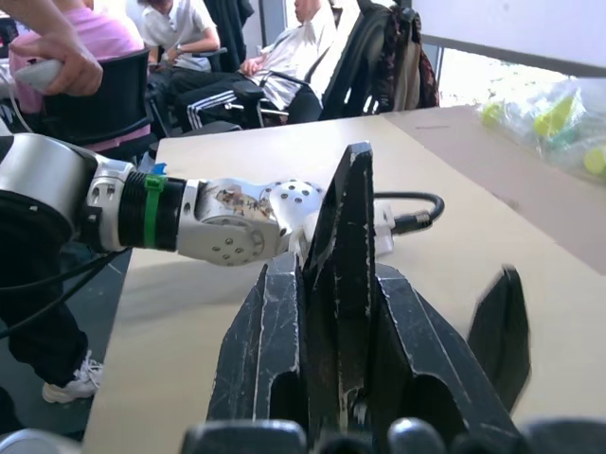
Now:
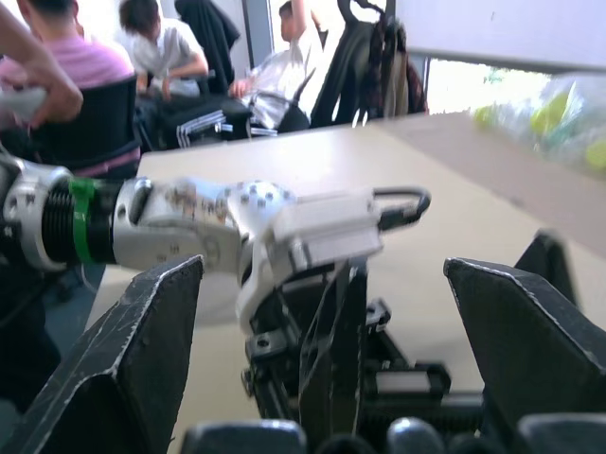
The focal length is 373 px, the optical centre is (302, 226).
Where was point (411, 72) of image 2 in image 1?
[424, 62]
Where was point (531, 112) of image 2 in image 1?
[536, 114]
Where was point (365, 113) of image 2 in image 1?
[377, 100]
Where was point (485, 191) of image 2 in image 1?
[486, 192]
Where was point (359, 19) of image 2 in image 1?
[374, 6]
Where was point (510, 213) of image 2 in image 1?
[507, 214]
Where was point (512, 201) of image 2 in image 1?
[510, 203]
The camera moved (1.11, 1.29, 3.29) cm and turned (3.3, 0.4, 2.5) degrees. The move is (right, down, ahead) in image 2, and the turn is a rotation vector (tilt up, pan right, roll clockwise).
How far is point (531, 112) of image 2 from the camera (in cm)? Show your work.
In image 1: (536, 114)
Lens distortion: small
Without the rotation = (536, 114) rotated by (-3.3, -0.4, -2.5) degrees = (524, 128)
Shift in y = 128 - 112 = 16 px
Pixels from centre = 128 - 226 = -98 px
Depth = (focal length * move down - pixels from centre * move ahead) / shift = (373 * 1.29 - (-98) * 3.29) / 16 = (481.17 - (-322.42)) / 16 = 803.59 / 16 = 50.2 cm
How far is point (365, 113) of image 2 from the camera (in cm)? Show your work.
In image 1: (377, 100)
Lens distortion: small
Without the rotation = (377, 100) rotated by (-3.3, -0.4, -2.5) degrees = (368, 121)
Shift in y = 121 - 113 = 8 px, too small to triangulate
Depth ≈ 92.7 cm
